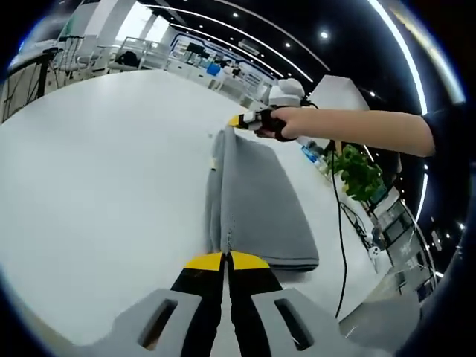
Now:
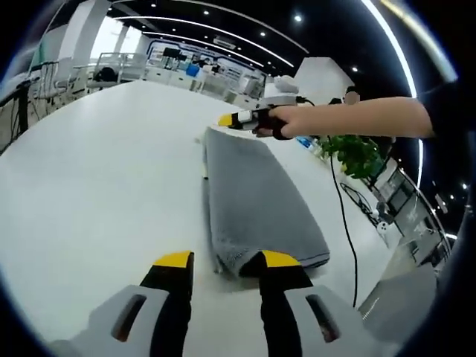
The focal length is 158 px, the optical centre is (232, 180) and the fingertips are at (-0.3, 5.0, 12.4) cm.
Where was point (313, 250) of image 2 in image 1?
[304, 253]
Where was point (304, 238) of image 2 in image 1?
[298, 246]
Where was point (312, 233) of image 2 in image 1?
[306, 244]
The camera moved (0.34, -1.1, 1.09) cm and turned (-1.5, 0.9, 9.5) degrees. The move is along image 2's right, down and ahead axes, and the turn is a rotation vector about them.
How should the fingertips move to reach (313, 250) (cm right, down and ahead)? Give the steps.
Same point in image 1: (304, 253)
Lens distortion: too large to triangulate
Depth ~ 17.3 cm
Right of the camera ~ 10.6 cm
Down from the camera ~ 9.1 cm
Offset = (right, down, depth) - fingertips = (10.6, 9.1, 17.3) - (-0.3, 5.0, 12.4) = (10.9, 4.1, 4.9) cm
Between the fingers? no
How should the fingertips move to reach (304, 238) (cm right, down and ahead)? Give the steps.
Same point in image 1: (298, 246)
Lens distortion: too large to triangulate
Depth ~ 18.6 cm
Right of the camera ~ 9.7 cm
Down from the camera ~ 7.7 cm
Offset = (right, down, depth) - fingertips = (9.7, 7.7, 18.6) - (-0.3, 5.0, 12.4) = (10.0, 2.7, 6.2) cm
Between the fingers? no
